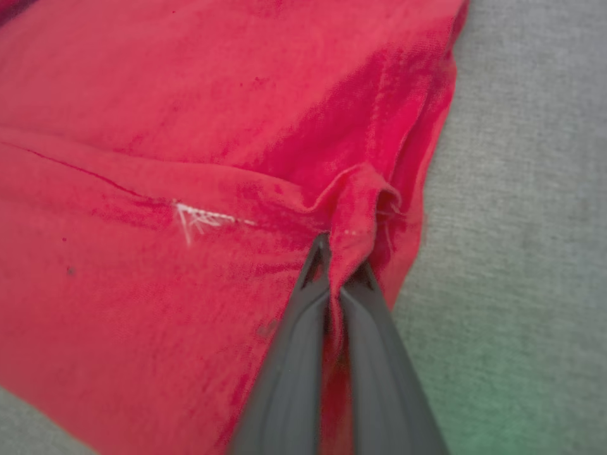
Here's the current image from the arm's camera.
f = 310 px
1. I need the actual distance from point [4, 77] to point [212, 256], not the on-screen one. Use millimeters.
157 mm.
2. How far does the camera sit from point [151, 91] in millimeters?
136 mm.
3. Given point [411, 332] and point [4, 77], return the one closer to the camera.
Point [411, 332].
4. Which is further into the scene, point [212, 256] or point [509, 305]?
Point [212, 256].
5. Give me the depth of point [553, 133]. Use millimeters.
96 mm.
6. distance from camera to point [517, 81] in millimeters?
105 mm.
